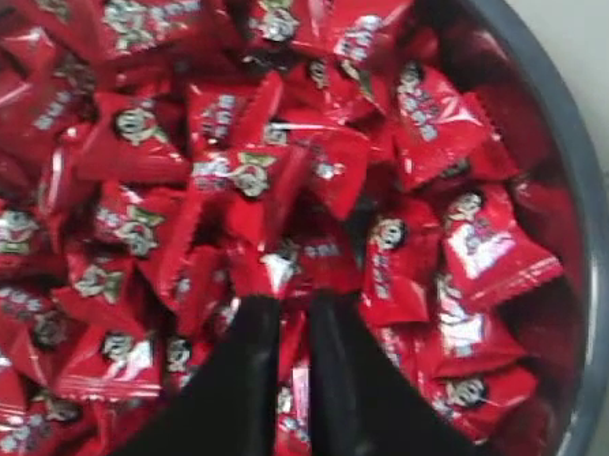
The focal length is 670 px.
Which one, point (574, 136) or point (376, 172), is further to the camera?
point (376, 172)

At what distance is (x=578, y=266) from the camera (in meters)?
0.181

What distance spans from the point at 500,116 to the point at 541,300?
0.054 metres

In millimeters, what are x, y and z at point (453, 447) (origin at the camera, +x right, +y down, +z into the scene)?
(16, 23, 74)

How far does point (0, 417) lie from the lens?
206 mm

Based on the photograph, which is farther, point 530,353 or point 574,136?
point 530,353

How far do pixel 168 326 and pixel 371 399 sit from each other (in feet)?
0.438

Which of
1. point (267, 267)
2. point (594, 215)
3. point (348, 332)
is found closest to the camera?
point (348, 332)

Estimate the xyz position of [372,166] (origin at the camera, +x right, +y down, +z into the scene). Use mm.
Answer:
(20, -18, 200)

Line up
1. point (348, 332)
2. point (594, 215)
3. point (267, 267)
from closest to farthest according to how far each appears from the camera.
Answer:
point (348, 332), point (594, 215), point (267, 267)

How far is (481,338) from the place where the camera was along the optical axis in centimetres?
19.6

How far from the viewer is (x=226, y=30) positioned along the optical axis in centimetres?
20.0

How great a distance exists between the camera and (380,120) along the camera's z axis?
0.654ft

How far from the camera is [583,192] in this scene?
0.581 ft

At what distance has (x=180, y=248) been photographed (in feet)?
0.630

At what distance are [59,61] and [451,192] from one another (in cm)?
12.6

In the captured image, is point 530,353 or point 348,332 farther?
point 530,353

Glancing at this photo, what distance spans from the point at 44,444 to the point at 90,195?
7.6cm

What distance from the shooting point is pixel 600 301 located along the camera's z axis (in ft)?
0.578

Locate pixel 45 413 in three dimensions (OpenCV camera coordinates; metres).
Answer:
(-0.077, 0.055, 0.208)

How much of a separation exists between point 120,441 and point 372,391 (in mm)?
143

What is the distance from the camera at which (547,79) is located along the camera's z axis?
178 millimetres

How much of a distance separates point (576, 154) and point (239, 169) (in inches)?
3.56
